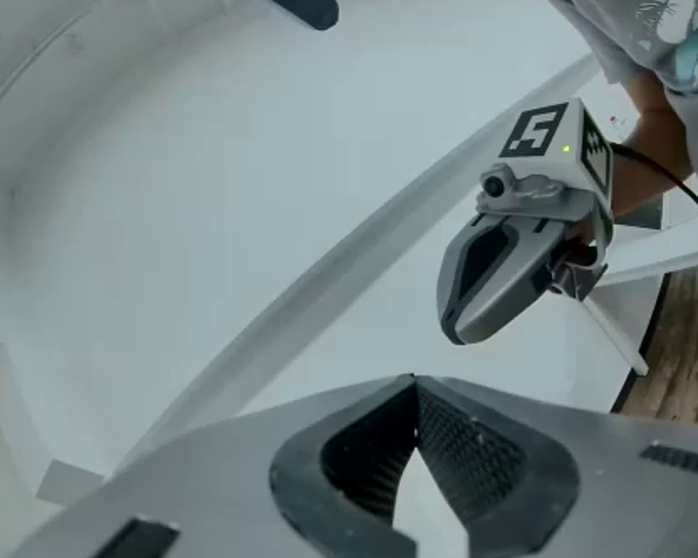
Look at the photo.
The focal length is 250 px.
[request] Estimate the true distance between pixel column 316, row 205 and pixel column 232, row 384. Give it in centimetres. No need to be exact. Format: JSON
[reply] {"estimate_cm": 65}
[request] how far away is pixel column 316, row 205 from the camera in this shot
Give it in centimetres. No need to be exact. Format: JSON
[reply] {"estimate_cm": 68}
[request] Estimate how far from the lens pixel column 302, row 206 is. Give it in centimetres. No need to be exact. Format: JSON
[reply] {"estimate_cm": 68}
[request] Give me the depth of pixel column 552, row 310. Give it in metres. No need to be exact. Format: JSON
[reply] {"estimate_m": 0.79}
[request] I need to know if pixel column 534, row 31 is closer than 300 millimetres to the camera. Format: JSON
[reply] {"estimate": false}
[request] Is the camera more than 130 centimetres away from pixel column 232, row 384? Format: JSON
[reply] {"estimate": false}
